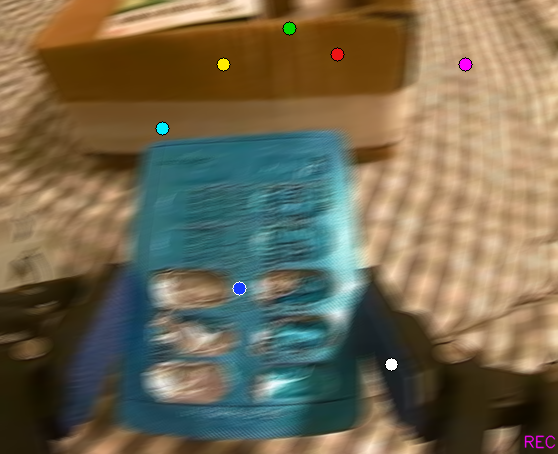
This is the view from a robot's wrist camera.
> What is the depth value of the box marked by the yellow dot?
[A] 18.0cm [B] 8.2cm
[A] 18.0cm
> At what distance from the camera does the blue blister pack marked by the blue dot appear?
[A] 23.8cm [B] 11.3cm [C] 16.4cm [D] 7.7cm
[B] 11.3cm
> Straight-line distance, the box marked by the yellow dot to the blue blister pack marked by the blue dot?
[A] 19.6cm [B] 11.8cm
[B] 11.8cm
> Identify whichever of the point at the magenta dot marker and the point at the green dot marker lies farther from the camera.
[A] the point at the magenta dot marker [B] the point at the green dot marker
[A] the point at the magenta dot marker
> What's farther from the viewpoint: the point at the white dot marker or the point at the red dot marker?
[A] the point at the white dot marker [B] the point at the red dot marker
[B] the point at the red dot marker
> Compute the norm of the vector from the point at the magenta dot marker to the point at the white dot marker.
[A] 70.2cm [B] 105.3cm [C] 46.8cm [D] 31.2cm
[D] 31.2cm
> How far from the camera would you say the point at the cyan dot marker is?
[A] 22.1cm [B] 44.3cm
[A] 22.1cm
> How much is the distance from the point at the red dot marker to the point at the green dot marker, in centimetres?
2.7cm.
